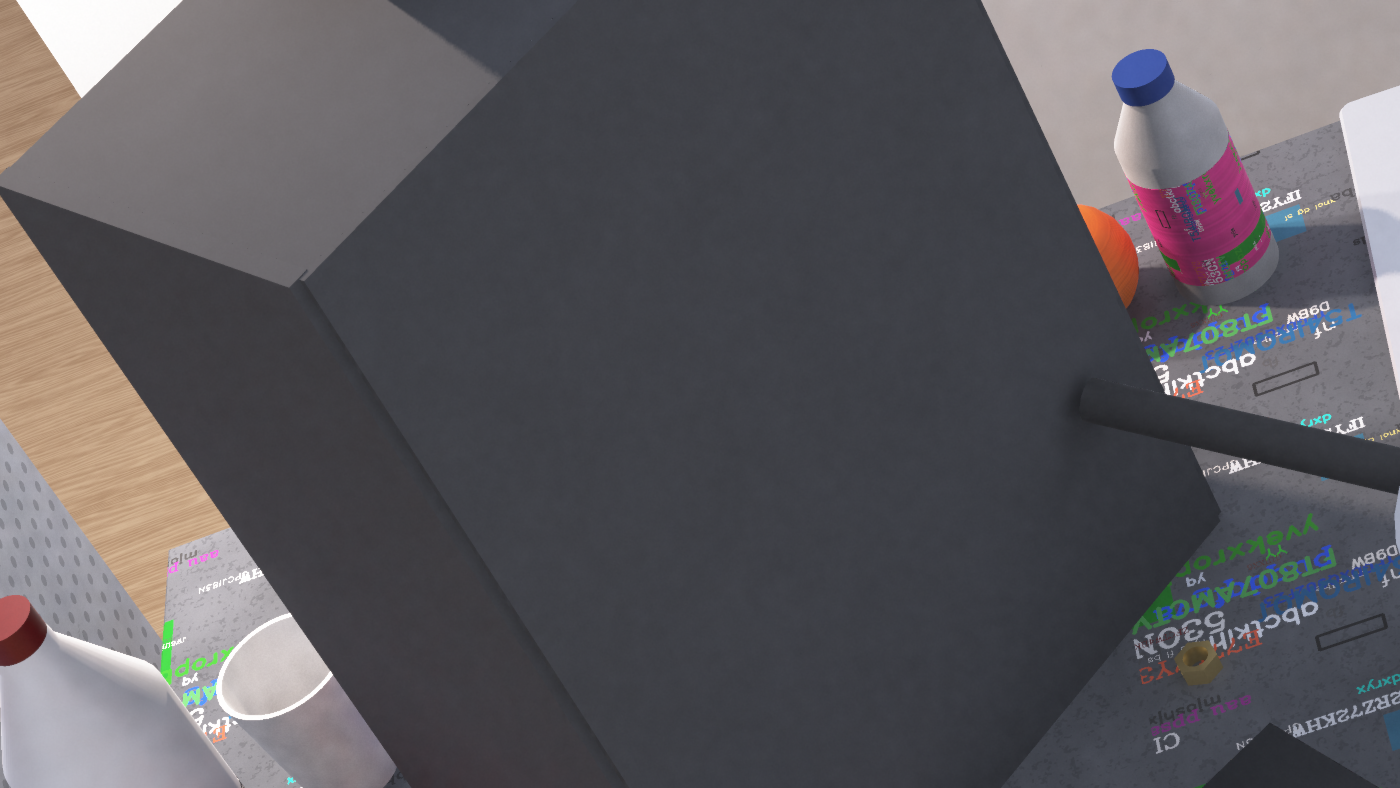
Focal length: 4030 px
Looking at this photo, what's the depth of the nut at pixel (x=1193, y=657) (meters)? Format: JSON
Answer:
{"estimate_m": 1.97}
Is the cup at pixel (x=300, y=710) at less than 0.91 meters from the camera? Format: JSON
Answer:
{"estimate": false}
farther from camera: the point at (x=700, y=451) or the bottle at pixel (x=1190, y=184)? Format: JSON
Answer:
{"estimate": "bottle at pixel (x=1190, y=184)"}
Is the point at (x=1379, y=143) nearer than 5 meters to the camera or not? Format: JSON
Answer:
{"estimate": true}
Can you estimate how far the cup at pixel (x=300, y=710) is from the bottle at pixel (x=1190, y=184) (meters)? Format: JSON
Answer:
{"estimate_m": 0.54}
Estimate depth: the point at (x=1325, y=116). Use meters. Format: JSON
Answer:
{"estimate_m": 2.61}
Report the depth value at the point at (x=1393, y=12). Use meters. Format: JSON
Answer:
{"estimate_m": 2.56}
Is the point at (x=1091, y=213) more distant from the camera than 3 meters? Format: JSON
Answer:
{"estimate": false}
